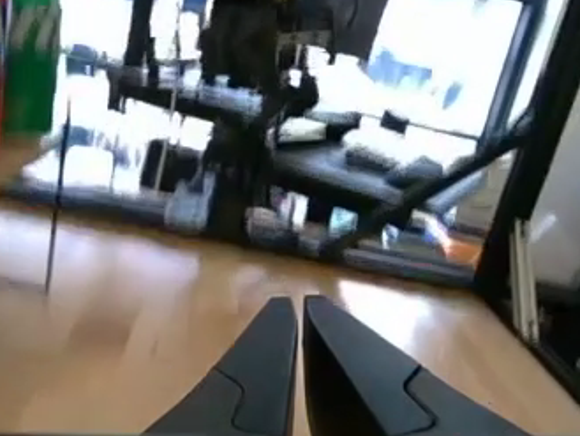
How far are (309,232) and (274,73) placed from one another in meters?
0.314

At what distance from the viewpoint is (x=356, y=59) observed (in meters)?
1.421

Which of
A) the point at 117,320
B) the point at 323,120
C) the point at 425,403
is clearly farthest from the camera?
the point at 323,120

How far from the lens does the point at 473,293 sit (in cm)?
79.8

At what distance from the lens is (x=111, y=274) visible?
58.2cm

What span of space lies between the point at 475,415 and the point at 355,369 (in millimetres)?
16

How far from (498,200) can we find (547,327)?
0.608ft

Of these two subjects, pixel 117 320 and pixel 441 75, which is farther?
pixel 441 75

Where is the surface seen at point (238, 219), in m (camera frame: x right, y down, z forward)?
(-0.069, 0.002, 0.743)

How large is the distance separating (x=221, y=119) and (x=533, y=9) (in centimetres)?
340.7

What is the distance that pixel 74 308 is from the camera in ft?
1.626

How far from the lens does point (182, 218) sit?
746 millimetres

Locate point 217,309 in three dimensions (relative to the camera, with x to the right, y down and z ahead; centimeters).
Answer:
(-7.4, 9.1, 56.6)

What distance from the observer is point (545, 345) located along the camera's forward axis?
67.9 centimetres

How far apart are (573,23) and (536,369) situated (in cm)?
40.5

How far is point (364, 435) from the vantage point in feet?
0.219

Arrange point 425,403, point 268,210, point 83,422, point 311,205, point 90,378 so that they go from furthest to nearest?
point 311,205 > point 268,210 > point 90,378 > point 83,422 > point 425,403

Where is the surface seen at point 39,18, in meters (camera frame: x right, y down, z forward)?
(-0.170, -0.135, 0.372)

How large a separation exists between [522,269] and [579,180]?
3154 millimetres

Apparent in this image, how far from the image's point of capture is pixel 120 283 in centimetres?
56.9

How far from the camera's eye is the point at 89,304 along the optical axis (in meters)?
0.509

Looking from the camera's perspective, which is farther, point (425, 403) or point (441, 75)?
point (441, 75)

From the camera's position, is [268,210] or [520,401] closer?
[520,401]
